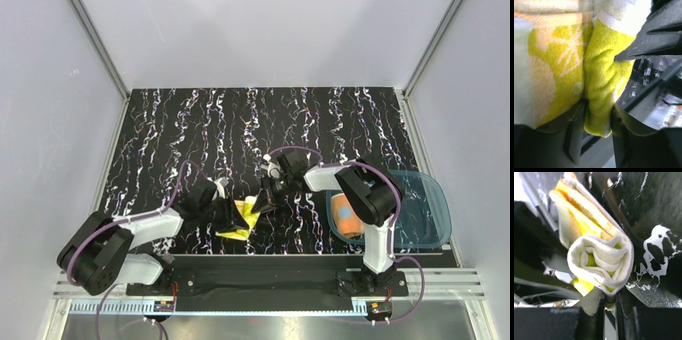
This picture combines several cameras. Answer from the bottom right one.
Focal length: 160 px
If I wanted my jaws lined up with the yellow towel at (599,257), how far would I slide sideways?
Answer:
left: 0.7cm
